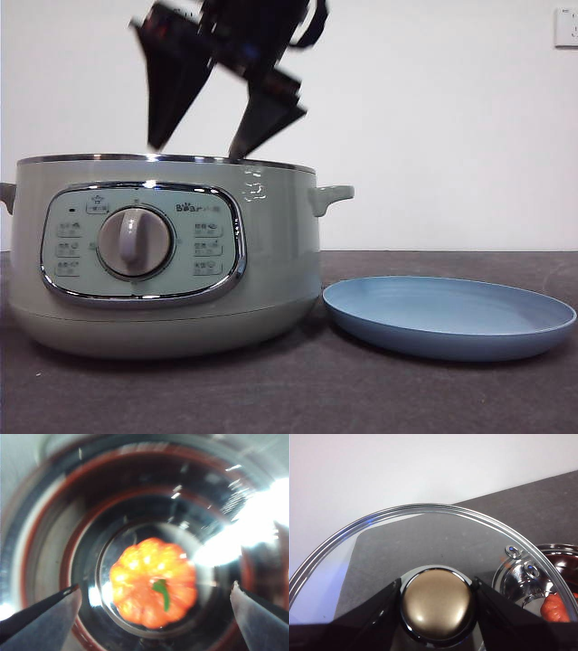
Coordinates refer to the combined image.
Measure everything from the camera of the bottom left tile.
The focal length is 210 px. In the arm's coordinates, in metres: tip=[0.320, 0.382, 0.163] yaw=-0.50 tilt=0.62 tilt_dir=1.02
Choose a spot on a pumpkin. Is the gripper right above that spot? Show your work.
Pumpkin: at (153, 582)
Where the gripper would land: (153, 593)
Error right in the image ~ 0.001 m
Error up in the image ~ 0.009 m
Image right, in the arm's axes = (cos(yaw), sin(yaw)) = (cos(-0.50), sin(-0.50)) = (0.878, -0.479)
Image up, in the arm's axes = (-sin(yaw), cos(yaw)) = (0.479, 0.878)
Move = error right * image right + error up * image up = 0.001 * (0.878, -0.479) + 0.009 * (0.479, 0.878) = (0.005, 0.007) m
New position = tip + move = (0.320, 0.382) + (0.005, 0.007) = (0.325, 0.389) m
Distance to move = sqrt(0.005**2 + 0.007**2) = 0.009 m
Lined up (within 0.02 m)? 0.009 < 0.02, so yes
